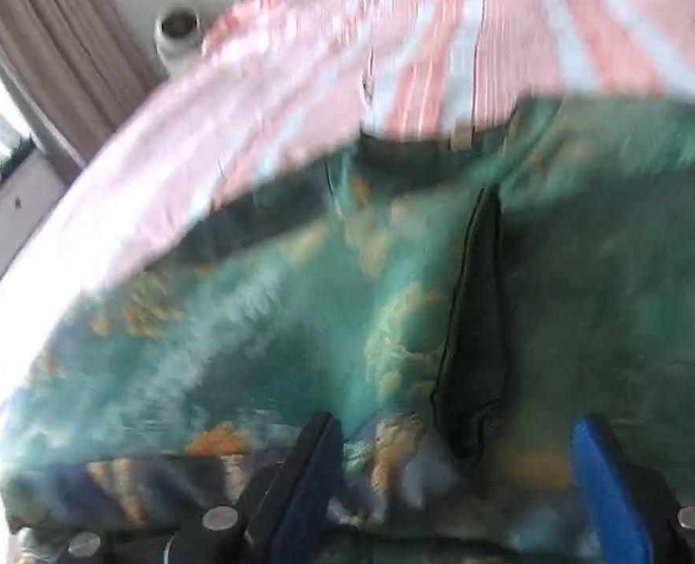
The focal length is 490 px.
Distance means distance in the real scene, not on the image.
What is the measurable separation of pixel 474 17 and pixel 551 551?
0.645 metres

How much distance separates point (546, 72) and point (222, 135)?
414 mm

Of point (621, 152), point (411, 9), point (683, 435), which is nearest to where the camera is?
point (683, 435)

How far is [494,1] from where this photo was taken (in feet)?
1.970

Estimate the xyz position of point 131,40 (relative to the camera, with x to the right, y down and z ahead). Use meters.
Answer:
(-1.182, -1.219, 2.122)

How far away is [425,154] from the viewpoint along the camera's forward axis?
1.060ft

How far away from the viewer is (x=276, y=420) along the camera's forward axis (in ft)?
0.586

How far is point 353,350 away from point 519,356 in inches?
2.36

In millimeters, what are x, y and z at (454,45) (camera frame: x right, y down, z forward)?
(114, -281, 517)

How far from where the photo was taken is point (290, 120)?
0.543 metres

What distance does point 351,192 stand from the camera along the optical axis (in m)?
0.309

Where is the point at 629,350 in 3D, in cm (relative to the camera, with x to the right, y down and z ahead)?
(8.9, 2.2, 13.6)

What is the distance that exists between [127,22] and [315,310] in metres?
2.580

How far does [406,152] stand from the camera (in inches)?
12.96

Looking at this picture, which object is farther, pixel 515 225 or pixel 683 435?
pixel 515 225

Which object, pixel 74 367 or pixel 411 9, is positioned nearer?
pixel 74 367

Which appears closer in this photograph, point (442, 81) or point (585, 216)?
point (585, 216)

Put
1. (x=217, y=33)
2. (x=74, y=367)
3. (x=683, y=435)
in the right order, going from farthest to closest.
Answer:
(x=217, y=33), (x=74, y=367), (x=683, y=435)

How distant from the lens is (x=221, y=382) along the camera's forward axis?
0.672 feet

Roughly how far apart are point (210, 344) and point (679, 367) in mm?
198

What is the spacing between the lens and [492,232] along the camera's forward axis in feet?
0.621

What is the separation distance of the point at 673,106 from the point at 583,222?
132 millimetres

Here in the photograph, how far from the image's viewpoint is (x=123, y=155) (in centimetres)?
77.0
